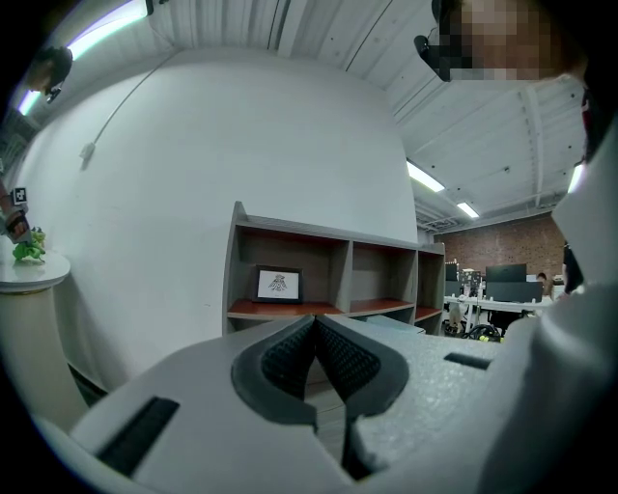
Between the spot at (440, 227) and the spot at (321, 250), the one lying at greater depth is the spot at (440, 227).
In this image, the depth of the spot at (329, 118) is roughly 614 mm.
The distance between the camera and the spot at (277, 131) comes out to 515 mm.
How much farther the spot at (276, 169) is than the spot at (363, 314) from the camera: 115 mm.
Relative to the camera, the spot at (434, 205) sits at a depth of 3095 mm.
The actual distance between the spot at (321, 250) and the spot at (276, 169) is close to 341 mm.
